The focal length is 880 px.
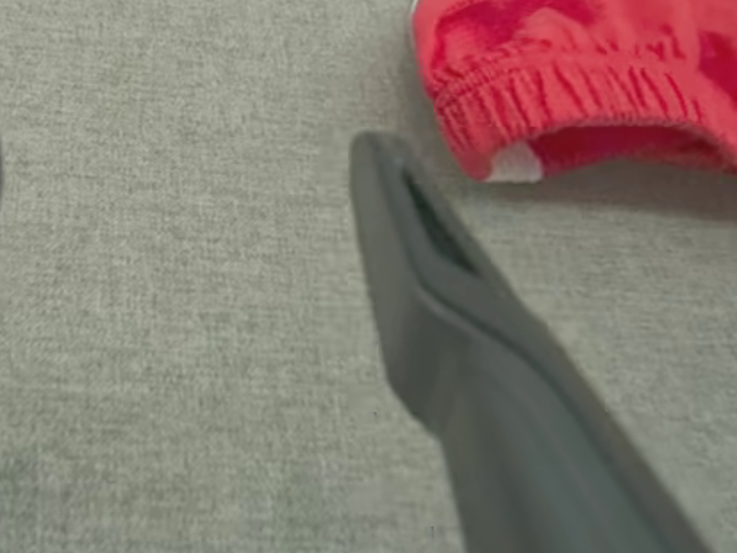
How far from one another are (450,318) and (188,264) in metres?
0.100

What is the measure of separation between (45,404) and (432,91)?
0.339 feet

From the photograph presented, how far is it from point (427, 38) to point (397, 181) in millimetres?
110

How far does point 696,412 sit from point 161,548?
0.110m

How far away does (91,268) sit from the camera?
16.5cm

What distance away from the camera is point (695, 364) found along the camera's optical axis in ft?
0.666

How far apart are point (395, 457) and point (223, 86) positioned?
0.092 meters

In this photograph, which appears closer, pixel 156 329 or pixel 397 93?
pixel 156 329

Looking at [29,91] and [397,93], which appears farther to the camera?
[397,93]

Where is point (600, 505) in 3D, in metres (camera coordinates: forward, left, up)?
(0.071, -0.016, -0.016)

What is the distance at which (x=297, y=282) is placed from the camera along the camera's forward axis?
0.180 metres

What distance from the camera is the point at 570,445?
2.91 inches

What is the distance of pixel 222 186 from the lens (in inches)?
7.33

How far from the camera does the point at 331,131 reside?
20.6cm

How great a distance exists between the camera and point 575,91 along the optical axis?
18.7 centimetres

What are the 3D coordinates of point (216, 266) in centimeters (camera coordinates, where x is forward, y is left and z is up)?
(17.5, 3.0, 0.2)

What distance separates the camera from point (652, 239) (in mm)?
219

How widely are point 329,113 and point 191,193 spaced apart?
0.146 ft

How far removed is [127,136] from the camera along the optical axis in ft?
0.608

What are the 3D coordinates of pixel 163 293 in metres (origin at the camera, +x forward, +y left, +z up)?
(0.168, 0.039, -0.004)

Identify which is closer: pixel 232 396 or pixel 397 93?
pixel 232 396
